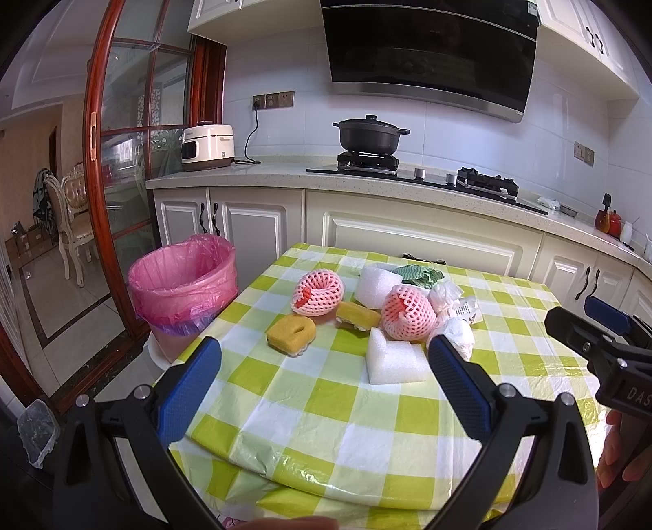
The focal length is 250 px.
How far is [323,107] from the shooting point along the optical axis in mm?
1079

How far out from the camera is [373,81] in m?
0.859

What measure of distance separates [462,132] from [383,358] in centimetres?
113.9

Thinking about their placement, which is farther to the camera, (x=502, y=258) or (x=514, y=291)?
(x=502, y=258)

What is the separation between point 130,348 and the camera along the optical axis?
1002 mm

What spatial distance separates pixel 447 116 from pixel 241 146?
112.5cm

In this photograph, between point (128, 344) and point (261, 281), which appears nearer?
point (261, 281)

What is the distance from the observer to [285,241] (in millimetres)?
809

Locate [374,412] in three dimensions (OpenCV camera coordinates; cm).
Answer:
(6.0, 17.7, 26.9)

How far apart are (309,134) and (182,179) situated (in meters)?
0.681

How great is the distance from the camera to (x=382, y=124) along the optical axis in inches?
29.18

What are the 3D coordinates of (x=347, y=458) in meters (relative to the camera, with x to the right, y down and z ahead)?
(0.024, 0.205, 0.213)

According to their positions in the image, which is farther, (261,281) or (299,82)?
(299,82)

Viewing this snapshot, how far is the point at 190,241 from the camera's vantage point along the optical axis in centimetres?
54.5

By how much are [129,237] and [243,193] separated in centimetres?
75.6

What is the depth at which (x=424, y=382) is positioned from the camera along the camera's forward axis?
30.7 cm

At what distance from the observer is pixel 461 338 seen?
29.3 centimetres

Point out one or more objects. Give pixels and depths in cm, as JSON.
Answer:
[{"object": "hob", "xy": [410, 178], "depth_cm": 66.8}, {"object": "worktop", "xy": [277, 175], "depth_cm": 69.0}]
